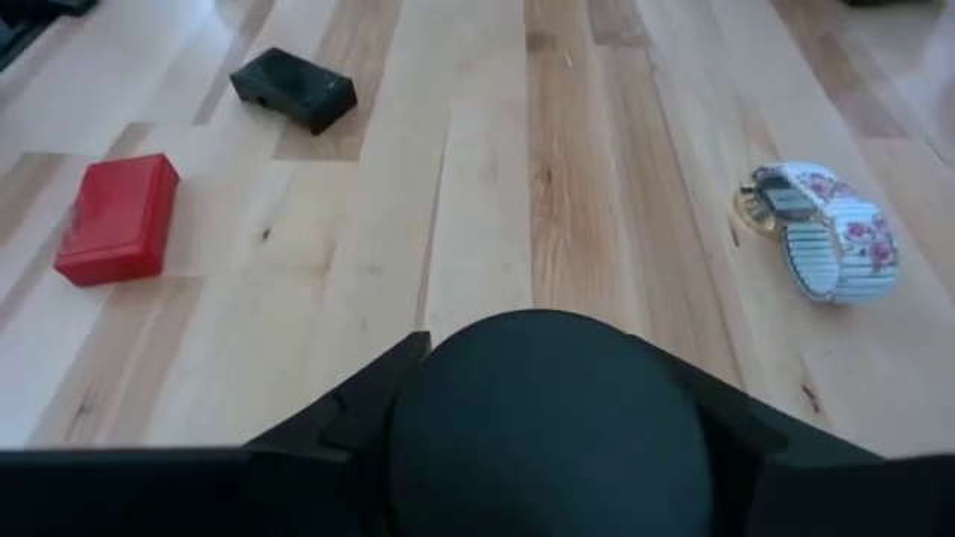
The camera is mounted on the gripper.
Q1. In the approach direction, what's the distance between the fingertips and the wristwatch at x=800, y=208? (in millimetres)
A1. 105 millimetres more.

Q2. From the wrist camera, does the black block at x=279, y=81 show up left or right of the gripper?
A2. Left.

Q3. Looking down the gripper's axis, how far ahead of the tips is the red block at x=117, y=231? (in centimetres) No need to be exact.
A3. The red block at x=117, y=231: 10 centimetres.

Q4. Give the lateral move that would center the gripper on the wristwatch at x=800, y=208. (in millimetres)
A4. 124 millimetres to the right, approximately.

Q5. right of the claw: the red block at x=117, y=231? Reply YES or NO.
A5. NO

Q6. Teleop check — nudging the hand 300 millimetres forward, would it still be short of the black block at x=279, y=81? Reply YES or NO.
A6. NO

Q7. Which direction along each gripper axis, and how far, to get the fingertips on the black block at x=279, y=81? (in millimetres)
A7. Move 120 millimetres to the left, 62 millimetres up and 187 millimetres forward.

